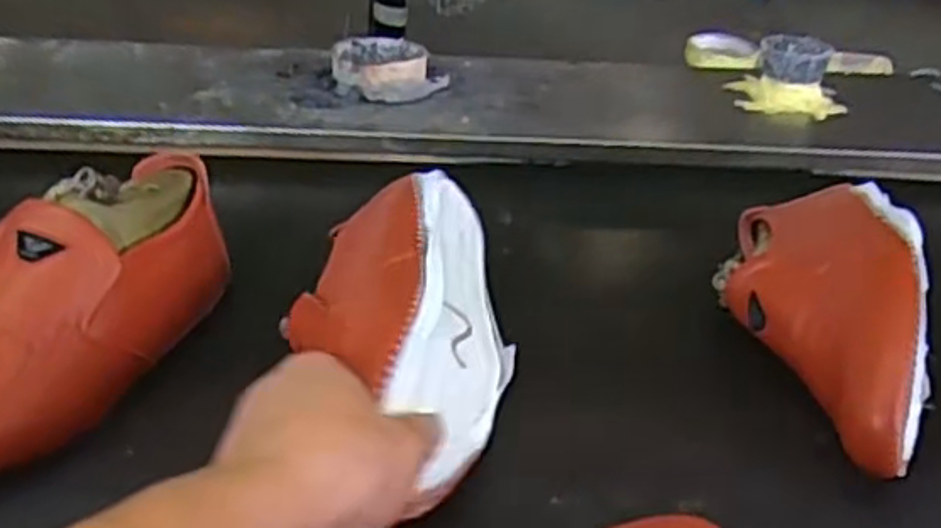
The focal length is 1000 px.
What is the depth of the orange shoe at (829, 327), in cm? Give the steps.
Edge pixels: (872, 182), (873, 475)
Real size across the line of sight: about 17.4 cm
Size in pixels = sqrt((873 - 872)^2 + (475 - 182)^2) = 293 px
Distance = focal length * real size / size in pixels = 1000 * 17.4 / 293 = 59.4 cm
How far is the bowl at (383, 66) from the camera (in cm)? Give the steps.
Edge pixels: (332, 75), (450, 76)
Real size across the line of sight: about 10.6 cm
Size in pixels = sqrt((450 - 332)^2 + (76 - 75)^2) = 118 px
Distance = focal length * real size / size in pixels = 1000 * 10.6 / 118 = 89.8 cm
